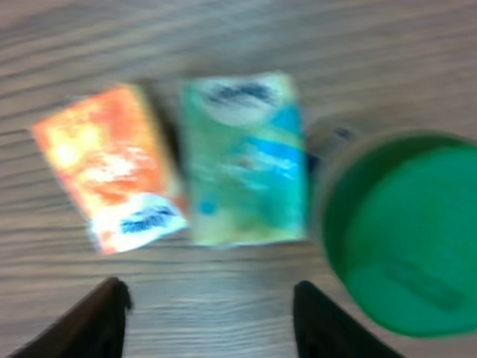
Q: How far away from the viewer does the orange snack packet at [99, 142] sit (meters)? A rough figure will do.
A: 0.15 meters.
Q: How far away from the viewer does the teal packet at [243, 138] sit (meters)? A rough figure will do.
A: 0.14 meters.
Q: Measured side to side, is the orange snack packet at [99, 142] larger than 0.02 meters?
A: Yes.
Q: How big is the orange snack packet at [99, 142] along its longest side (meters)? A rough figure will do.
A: 0.07 meters.
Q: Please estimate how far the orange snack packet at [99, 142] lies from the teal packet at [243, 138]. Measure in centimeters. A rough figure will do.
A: 7 centimeters.
